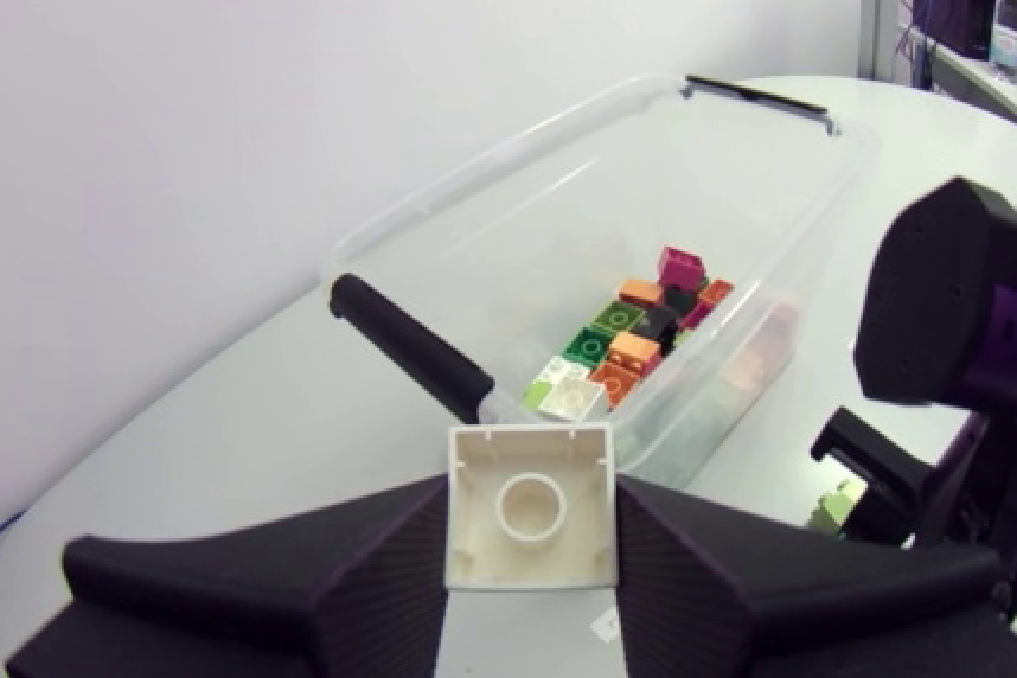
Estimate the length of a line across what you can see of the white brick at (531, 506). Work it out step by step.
Actual size ~ 3.2 cm
Edges: (531, 425), (531, 589)
Apparent size = 589 - 425 = 164 px
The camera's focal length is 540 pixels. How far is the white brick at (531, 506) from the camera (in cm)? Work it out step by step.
Distance = focal length * actual size / apparent size = 540 * 3.2 / 164 = 10.5 cm
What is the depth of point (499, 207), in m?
0.316
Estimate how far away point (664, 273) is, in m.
0.400
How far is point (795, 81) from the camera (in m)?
0.757
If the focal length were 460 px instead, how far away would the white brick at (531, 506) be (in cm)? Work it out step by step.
Distance = focal length * actual size / apparent size = 460 * 3.2 / 164 = 9.0 cm
